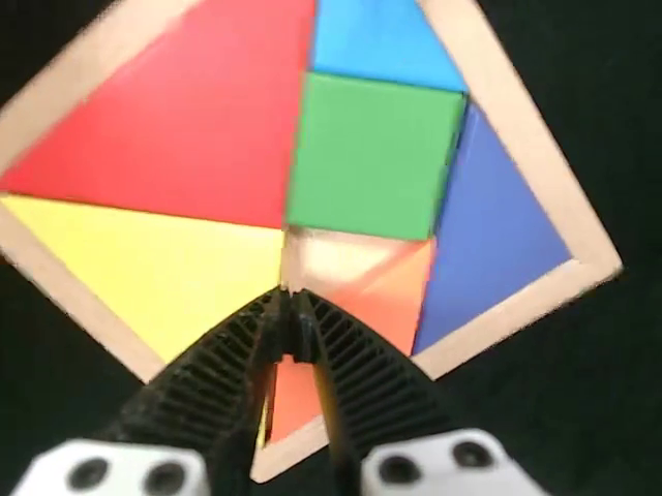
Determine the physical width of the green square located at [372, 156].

Approx. 3.7cm.

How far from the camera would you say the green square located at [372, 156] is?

Approx. 11.4cm.

